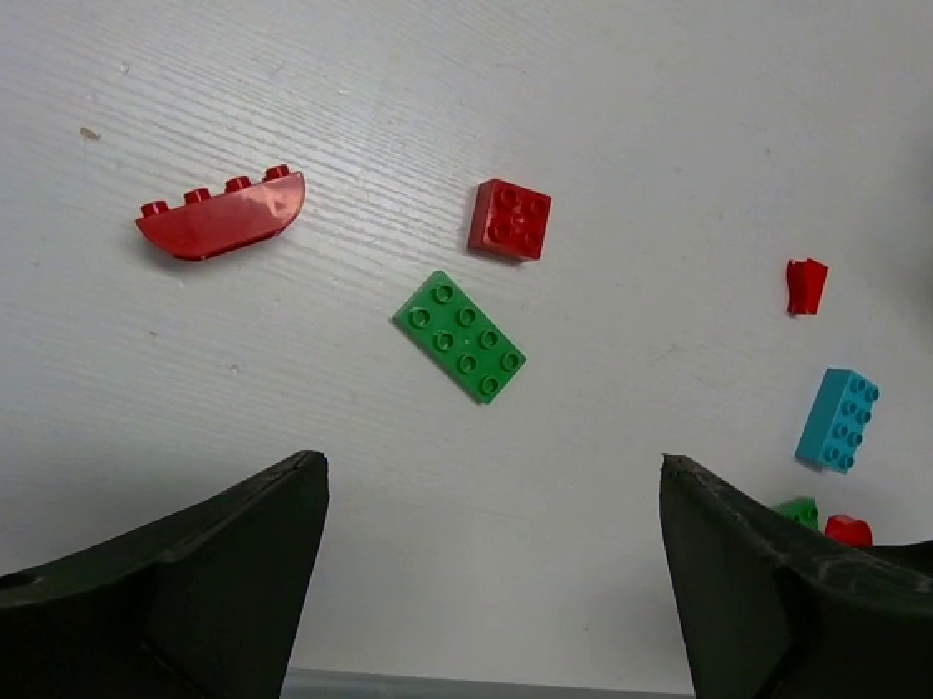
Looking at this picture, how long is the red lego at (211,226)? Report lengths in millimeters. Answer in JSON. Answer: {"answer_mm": 60}
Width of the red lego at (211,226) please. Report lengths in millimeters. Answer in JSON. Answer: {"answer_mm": 20}
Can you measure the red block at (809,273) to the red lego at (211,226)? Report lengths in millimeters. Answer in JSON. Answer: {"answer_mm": 337}
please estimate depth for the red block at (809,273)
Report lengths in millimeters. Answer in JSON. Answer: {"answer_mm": 402}
